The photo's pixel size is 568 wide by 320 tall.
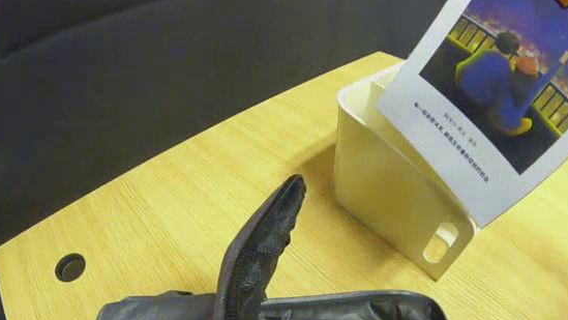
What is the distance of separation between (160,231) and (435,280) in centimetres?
41.6

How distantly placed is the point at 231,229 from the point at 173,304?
0.162m

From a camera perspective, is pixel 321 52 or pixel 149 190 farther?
pixel 321 52

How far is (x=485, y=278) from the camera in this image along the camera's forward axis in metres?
0.404

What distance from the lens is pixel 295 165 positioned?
583 mm

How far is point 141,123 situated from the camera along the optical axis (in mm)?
521

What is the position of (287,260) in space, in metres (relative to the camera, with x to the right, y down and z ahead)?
(0.008, 0.155, 0.435)

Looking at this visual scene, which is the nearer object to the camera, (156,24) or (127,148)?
(156,24)

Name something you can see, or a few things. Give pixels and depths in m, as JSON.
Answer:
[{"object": "wall", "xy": [55, 86], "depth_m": 0.368}]

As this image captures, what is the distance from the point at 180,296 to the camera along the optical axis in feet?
1.190

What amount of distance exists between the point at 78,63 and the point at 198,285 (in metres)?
0.387

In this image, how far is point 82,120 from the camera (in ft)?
1.419

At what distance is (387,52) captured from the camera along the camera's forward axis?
0.997 m

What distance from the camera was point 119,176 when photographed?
555mm

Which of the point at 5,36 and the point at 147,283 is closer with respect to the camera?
the point at 5,36

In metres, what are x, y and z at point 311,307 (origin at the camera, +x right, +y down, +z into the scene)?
(0.036, 0.176, 0.323)

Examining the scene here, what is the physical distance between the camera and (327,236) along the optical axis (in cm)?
46.7

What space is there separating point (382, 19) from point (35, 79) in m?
0.885
